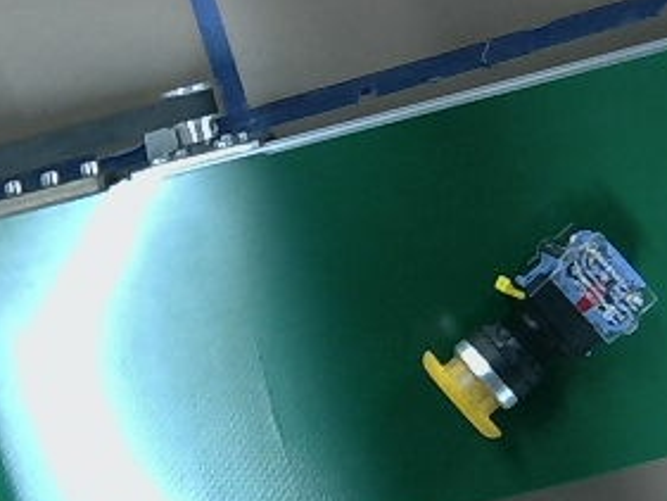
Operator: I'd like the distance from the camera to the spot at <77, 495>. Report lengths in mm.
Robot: 409 millimeters
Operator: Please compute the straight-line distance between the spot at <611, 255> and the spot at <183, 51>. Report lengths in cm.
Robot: 19.1 centimeters
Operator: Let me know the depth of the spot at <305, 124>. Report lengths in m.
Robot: 0.458 meters
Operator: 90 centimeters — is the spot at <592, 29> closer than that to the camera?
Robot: yes
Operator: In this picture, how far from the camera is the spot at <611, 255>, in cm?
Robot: 38.3 centimeters
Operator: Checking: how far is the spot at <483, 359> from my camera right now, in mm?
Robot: 387 millimeters
